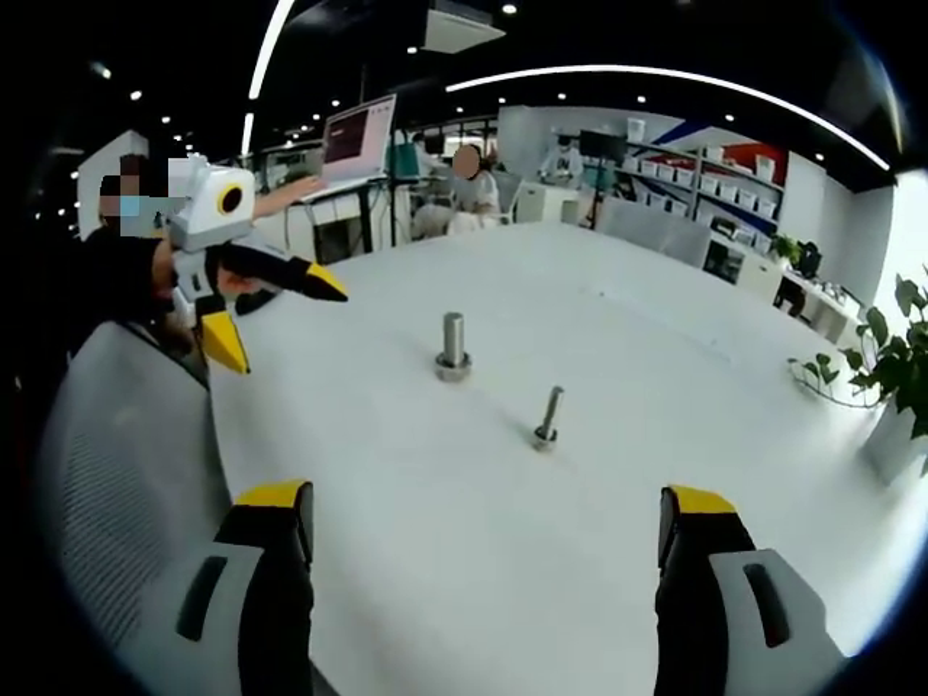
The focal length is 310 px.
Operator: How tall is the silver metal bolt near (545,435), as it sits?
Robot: about 0.057 metres
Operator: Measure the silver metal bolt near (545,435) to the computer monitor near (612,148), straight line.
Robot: about 3.824 metres
